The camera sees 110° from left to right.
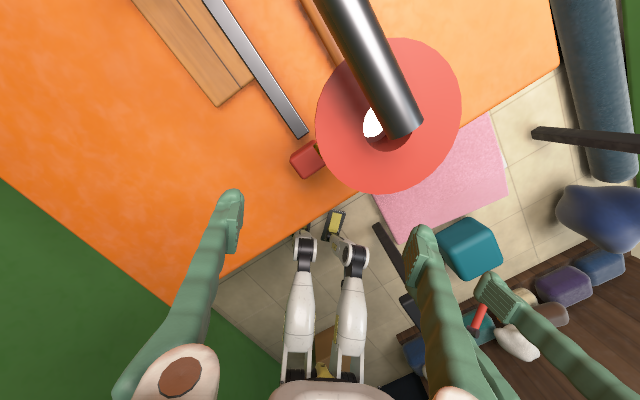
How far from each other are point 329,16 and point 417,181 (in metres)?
0.202

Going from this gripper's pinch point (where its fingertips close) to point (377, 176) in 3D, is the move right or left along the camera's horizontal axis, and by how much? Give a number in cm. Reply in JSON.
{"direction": "right", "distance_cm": 6.7}

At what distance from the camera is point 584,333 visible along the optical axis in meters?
1.456

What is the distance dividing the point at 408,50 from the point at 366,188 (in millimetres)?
153

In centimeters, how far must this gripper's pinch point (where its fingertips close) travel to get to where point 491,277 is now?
18.1

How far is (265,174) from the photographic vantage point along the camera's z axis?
0.553 metres

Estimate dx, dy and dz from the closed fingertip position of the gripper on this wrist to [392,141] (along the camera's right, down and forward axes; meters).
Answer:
(0.092, -0.097, 0.126)

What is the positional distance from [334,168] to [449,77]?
158 millimetres

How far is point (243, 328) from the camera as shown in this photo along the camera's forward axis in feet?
5.648

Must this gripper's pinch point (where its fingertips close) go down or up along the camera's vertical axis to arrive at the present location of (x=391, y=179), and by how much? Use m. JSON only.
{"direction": "up", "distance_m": 0.045}

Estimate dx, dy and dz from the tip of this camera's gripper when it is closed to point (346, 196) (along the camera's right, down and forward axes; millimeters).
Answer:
(64, -28, 414)

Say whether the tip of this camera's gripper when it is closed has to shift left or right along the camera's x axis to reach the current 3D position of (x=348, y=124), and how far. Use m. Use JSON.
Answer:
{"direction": "right", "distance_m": 0.028}

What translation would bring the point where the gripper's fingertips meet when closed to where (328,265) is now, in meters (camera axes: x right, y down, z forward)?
(0.053, 0.429, 1.378)

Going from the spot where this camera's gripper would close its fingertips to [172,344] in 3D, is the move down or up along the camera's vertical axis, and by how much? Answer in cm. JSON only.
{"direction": "down", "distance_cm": 2.3}

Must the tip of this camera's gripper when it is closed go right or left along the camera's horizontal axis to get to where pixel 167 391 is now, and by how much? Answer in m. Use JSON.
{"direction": "left", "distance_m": 0.041}

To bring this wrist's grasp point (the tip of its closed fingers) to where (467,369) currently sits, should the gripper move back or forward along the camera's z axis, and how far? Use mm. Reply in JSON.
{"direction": "back", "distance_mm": 100}

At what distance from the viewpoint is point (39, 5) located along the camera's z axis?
1.341 ft

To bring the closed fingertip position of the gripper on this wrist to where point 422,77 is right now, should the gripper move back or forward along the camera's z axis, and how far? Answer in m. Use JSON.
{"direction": "forward", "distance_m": 0.069}

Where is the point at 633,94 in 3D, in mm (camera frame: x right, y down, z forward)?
(1677, -564, 1216)

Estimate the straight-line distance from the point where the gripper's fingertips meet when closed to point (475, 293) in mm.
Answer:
185
